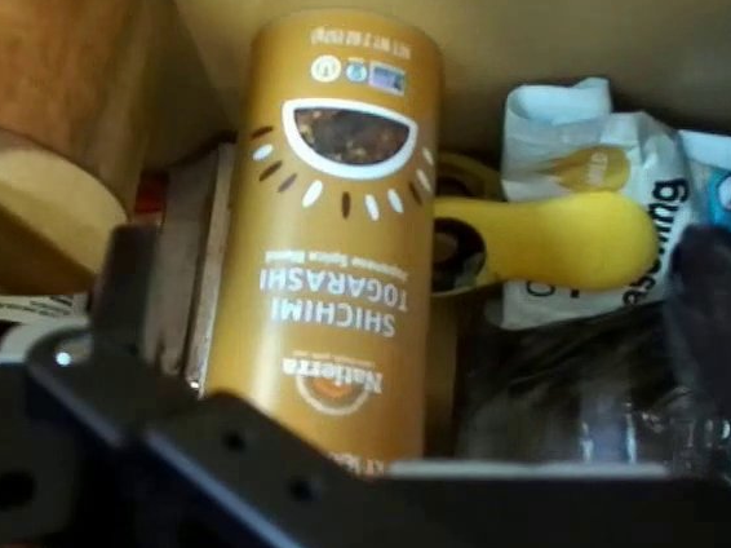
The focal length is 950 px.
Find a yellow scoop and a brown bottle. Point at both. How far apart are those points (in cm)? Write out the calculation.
Yellow scoop: at (575, 241), depth ≈ 25.7 cm
Brown bottle: at (322, 308), depth ≈ 19.3 cm
Difference in the image plane ≈ 7.5 cm
Depth difference = 25.7 − 19.3 = 6.4 cm
Total distance = √(difference in the image plane² + depth difference²) = √(7.5² + 6.4²) = 9.9 cm
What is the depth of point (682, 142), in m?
0.242
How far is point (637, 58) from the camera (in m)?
0.224
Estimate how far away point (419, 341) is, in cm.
20.2
